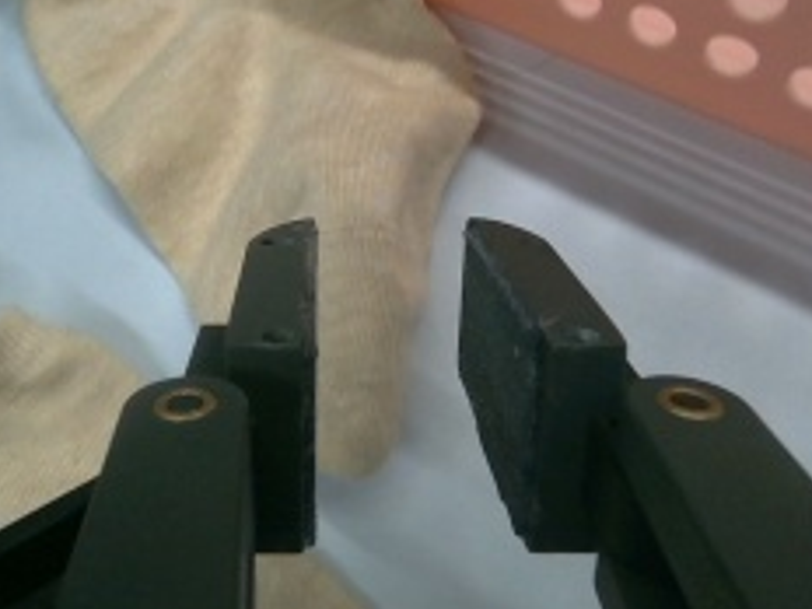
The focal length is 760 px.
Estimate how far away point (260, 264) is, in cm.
8.7
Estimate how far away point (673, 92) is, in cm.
15.6
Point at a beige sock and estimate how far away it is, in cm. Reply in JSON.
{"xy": [246, 54], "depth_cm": 17.8}
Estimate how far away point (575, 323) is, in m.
0.075
